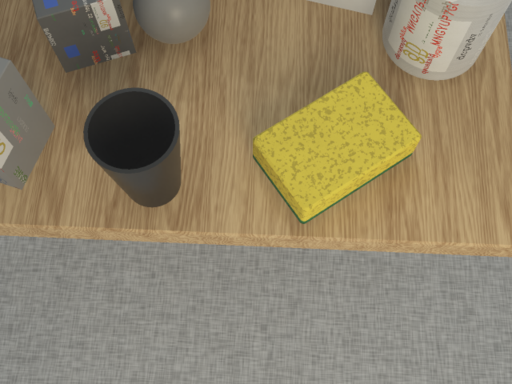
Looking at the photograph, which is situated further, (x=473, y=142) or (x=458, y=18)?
(x=473, y=142)

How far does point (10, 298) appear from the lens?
3.755 feet

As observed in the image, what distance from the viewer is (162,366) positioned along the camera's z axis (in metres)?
1.099

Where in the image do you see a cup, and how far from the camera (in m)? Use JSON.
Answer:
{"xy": [137, 143], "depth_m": 0.482}

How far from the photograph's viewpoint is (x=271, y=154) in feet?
1.552

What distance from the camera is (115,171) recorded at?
15.85 inches

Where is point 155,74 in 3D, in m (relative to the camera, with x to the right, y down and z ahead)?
(-0.089, -0.105, 0.539)

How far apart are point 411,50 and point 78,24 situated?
27.4cm

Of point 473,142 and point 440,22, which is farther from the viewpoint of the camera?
point 473,142

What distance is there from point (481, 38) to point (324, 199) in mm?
182

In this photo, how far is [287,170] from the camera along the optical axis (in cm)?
46.8

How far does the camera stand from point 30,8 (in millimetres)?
565

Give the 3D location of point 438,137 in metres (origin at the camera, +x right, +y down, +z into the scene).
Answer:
(0.156, -0.047, 0.516)

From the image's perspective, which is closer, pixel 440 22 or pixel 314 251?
pixel 440 22

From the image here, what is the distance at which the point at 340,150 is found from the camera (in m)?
0.474

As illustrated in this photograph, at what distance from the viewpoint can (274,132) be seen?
18.89 inches

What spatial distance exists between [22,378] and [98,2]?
2.758 ft

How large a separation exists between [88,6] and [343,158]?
0.232 m
